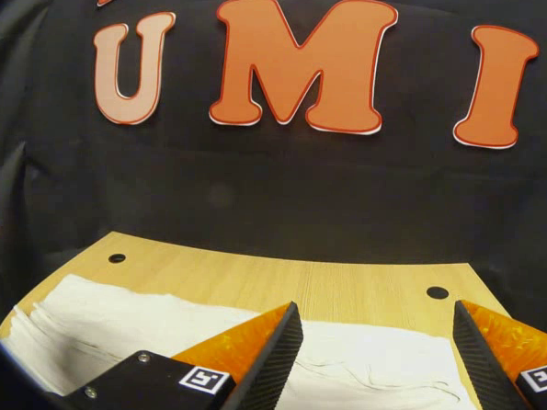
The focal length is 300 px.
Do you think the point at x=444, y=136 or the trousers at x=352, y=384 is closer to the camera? the trousers at x=352, y=384
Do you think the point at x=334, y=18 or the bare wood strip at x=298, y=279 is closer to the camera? the point at x=334, y=18
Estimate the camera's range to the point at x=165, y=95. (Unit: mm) 604 mm
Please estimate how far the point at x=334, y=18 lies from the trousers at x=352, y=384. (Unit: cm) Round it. 73 cm
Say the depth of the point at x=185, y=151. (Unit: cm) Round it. 66 cm
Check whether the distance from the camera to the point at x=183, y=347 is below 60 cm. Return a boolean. true
